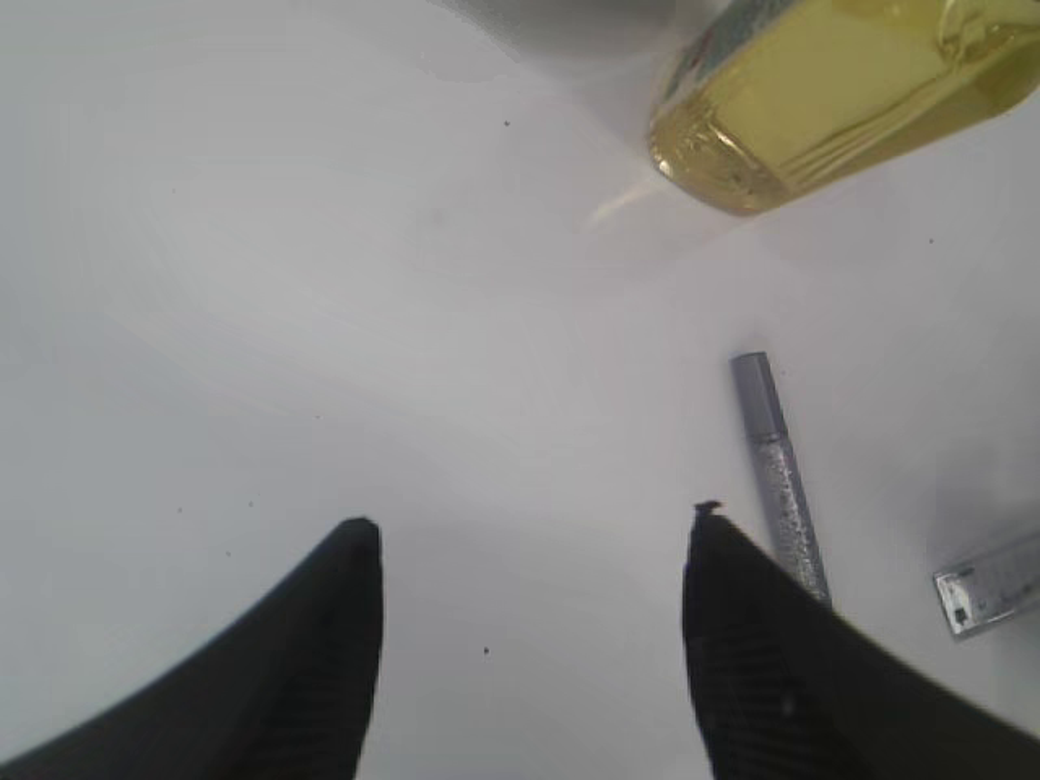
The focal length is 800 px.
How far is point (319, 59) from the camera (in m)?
0.27
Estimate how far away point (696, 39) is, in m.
0.28
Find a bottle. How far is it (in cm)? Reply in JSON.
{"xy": [797, 93], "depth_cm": 22.3}
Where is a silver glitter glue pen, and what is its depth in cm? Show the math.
Pixel: (782, 491)
Edges: (760, 486), (798, 477)
Apparent size = sqrt((798 - 760)**2 + (486 - 477)**2) = 39 px
Actual size ~ 1.4 cm
Depth = focal length * actual size / apparent size = 800 * 1.4 / 39 = 28.7 cm
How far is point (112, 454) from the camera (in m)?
0.25
